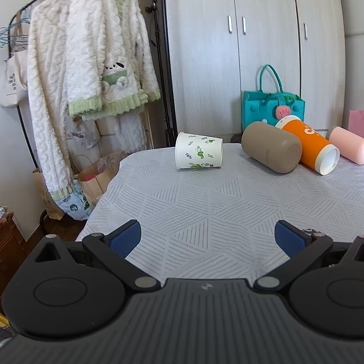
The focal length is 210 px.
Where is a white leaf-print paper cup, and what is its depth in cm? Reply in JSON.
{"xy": [198, 150], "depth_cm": 36.6}
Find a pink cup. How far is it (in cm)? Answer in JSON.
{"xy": [350, 145], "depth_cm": 38.4}
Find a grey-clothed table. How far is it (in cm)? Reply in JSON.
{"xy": [231, 201], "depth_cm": 30.5}
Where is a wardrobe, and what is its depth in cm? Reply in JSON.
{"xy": [245, 62], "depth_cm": 95.2}
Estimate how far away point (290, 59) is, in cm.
95.1
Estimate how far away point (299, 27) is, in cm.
85.9
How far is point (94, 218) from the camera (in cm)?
27.6
